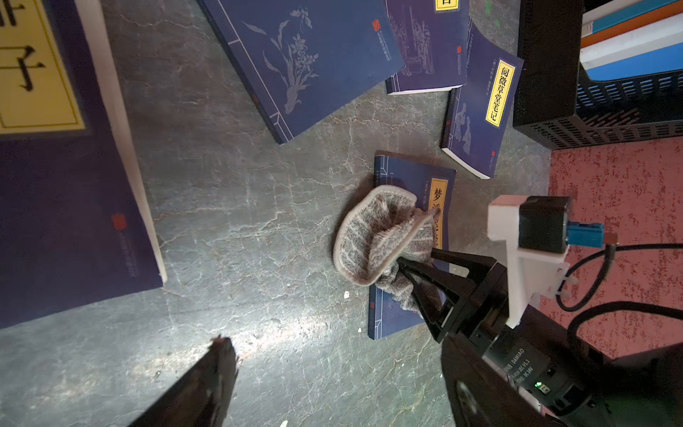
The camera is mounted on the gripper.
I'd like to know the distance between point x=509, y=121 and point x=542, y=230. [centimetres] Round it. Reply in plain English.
The Euclidean distance from point x=509, y=121 to point x=542, y=230 measures 39 centimetres.
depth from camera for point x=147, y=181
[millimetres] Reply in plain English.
The range from the camera to point x=147, y=181 is 148 millimetres.
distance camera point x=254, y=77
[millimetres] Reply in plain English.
In this image, the depth of point x=254, y=77 is roughly 172 millimetres.
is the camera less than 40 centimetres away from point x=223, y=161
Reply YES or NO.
YES.
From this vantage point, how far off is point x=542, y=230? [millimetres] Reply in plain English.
The distance between the lens and point x=542, y=230 is 164 millimetres.
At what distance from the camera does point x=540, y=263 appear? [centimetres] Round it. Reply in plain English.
Measured from the camera, point x=540, y=263 is 17 centimetres away.
